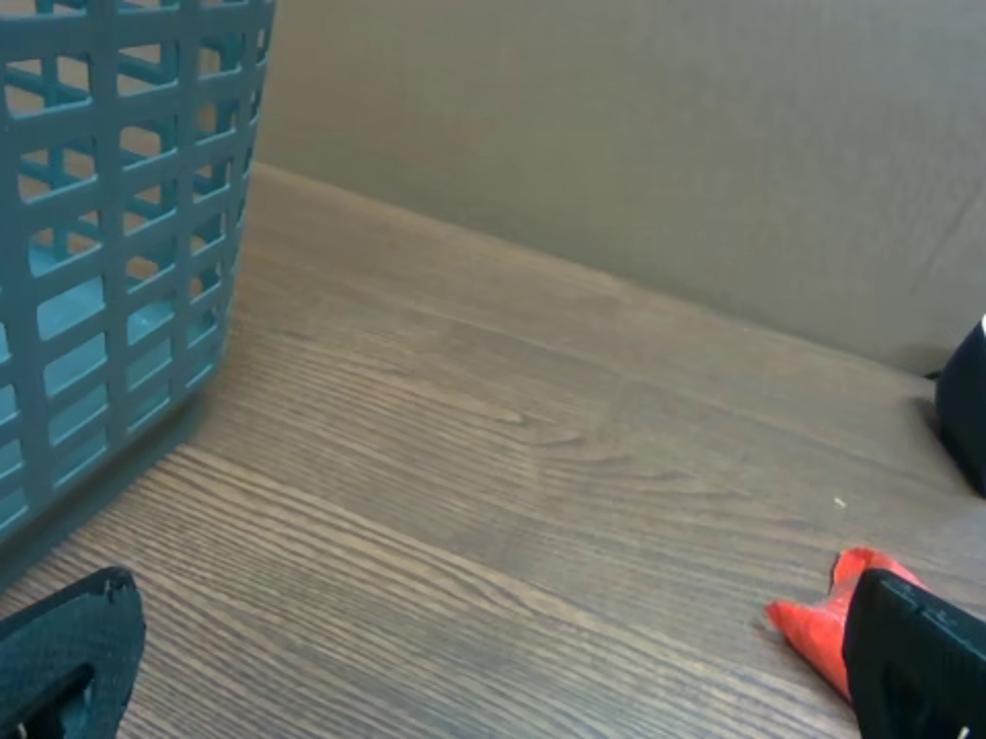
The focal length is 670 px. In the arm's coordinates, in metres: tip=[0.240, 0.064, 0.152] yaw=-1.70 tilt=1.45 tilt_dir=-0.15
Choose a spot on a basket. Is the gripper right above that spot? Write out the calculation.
Basket: pixel (40, 124)
Where the gripper would land: below the image
Gap right in the image ≈ -0.121 m
Gap up in the image ≈ 0.117 m
Image right, in the arm's axes = (cos(yaw), sin(yaw)) = (cos(-1.70), sin(-1.70)) = (-0.129, -0.992)
Image up, in the arm's axes = (-sin(yaw), cos(yaw)) = (0.992, -0.129)
Move = gap right * image right + gap up * image up = -0.121 * (-0.129, -0.992) + 0.117 * (0.992, -0.129) = (0.132, 0.105) m
New position = tip + move = (0.240, 0.064) + (0.132, 0.105) = (0.372, 0.169) m
Length of the move = sqrt(0.132^2 + 0.105^2) = 0.169 m
Lined up (within 0.02 m)? 0.169 >= 0.02, so no
